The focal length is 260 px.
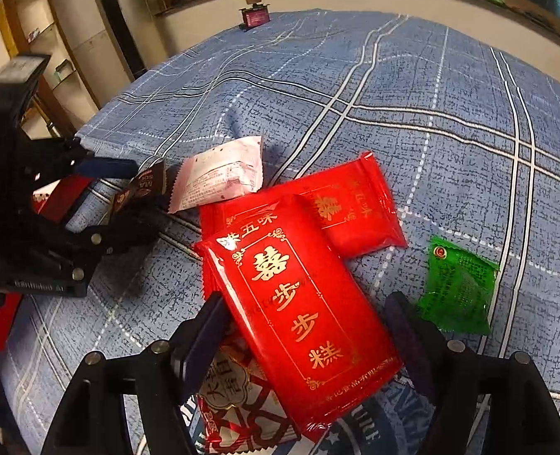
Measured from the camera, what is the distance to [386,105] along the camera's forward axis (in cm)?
17.3

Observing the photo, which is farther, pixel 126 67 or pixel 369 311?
pixel 126 67

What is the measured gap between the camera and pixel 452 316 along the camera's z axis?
91mm

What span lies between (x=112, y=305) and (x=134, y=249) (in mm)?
45

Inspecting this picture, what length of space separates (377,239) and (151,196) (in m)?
0.157

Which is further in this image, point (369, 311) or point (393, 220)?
point (393, 220)

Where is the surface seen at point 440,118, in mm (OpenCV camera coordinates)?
(113, -79, 144)

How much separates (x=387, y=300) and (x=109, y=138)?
0.366 meters

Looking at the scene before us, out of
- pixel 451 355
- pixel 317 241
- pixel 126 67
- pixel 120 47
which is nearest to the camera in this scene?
pixel 451 355

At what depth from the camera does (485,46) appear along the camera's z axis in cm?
19.8

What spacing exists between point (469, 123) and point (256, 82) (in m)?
0.181

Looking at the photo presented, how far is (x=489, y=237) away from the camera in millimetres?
109

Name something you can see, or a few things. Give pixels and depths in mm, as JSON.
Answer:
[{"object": "red-and-white packet", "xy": [240, 411], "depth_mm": 89}, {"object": "green packet", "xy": [458, 286], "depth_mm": 96}]

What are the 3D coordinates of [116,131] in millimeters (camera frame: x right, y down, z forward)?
(-229, -130, 283)

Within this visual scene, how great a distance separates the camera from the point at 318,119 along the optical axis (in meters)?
0.185

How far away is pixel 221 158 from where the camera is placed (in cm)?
16.1

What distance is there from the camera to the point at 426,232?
12.5 centimetres

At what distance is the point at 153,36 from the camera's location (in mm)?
1293
